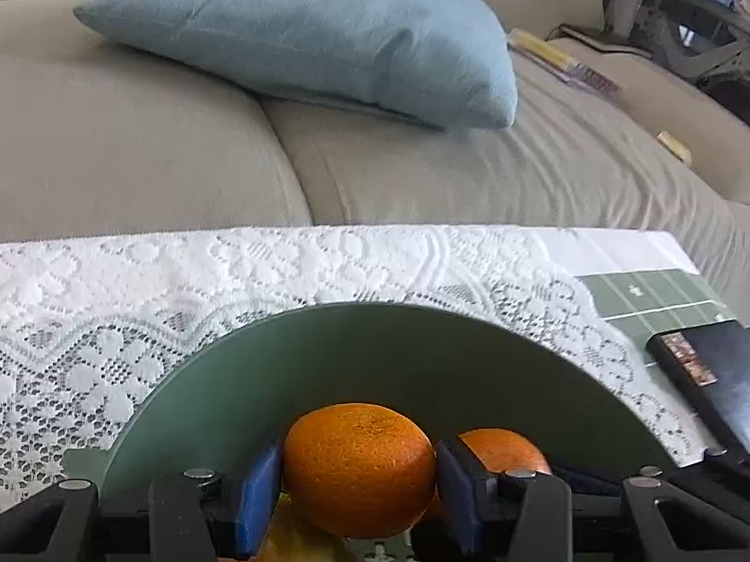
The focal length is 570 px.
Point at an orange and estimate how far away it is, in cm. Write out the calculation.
Location: (359, 462)
Edge pixels: (283, 471), (435, 471)
Apparent size = 435 − 283 = 152 px
Actual size ≈ 3.8 cm
Distance from the camera = focal length × actual size / apparent size = 570 × 3.8 / 152 = 14.2 cm
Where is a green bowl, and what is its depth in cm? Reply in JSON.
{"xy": [378, 332], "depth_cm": 21.6}
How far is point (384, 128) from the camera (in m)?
0.548
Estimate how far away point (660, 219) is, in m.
0.653
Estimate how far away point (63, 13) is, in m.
0.584
